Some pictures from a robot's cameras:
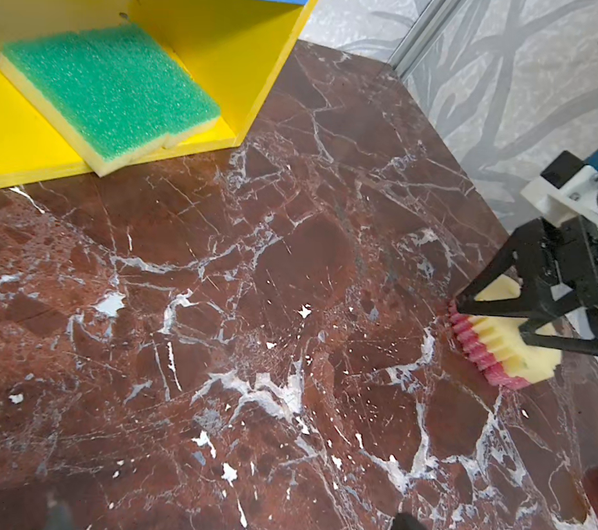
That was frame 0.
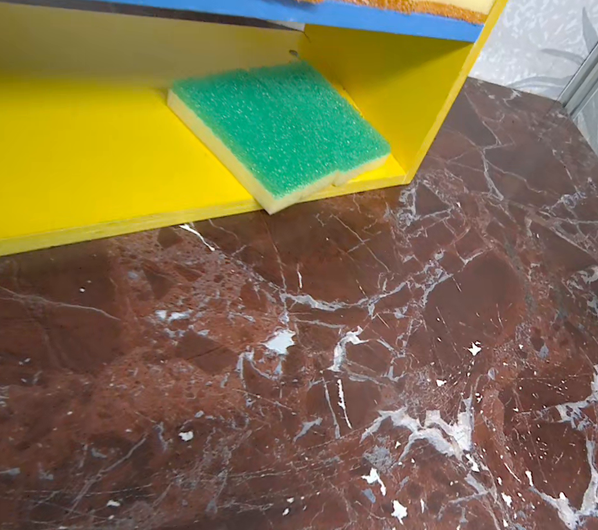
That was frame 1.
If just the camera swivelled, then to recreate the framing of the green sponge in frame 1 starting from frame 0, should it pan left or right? left
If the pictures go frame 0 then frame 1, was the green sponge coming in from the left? yes
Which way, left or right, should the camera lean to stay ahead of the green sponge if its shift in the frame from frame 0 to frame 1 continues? right
